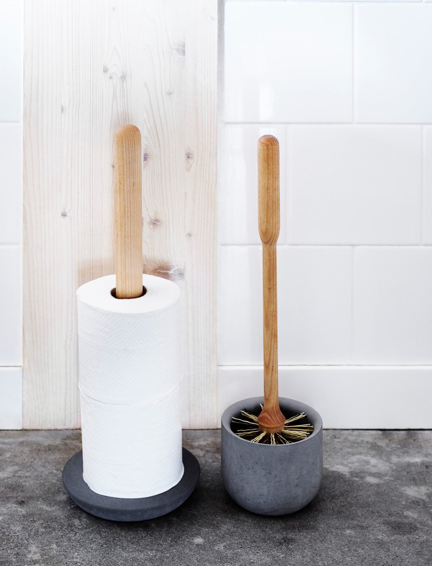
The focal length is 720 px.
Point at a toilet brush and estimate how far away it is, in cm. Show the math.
Position in the image: (268, 237)
Endpoints: (268, 135), (271, 443)
Span in pixels = √((271 - 268)² + (443 - 135)²) = 308 px
True span ≈ 32.3 cm
Depth = focal length × true span / span in pixels = 720 × 32.3 / 308 = 75.5 cm
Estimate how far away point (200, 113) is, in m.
0.87
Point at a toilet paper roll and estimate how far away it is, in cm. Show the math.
Position in the image: (128, 341)
Endpoints: (126, 403), (143, 275)
Span in pixels = √((143 - 126)² + (403 - 275)²) = 129 px
True span ≈ 12.9 cm
Depth = focal length × true span / span in pixels = 720 × 12.9 / 129 = 72.0 cm
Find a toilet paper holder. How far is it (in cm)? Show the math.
Position in the image: (128, 291)
Endpoints: (128, 124), (128, 520)
Span in pixels = 520 - 124 = 396 px
True span ≈ 41.3 cm
Depth = focal length × true span / span in pixels = 720 × 41.3 / 396 = 75.1 cm
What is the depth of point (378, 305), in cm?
90.8
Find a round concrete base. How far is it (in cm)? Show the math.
Position in the image: (129, 505)
Endpoints: (69, 494), (192, 490)
Span in pixels = √((192 - 69)² + (494 - 490)²) = 123 px
True span ≈ 12.6 cm
Depth = focal length × true span / span in pixels = 720 × 12.6 / 123 = 73.8 cm
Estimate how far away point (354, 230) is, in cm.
89.7
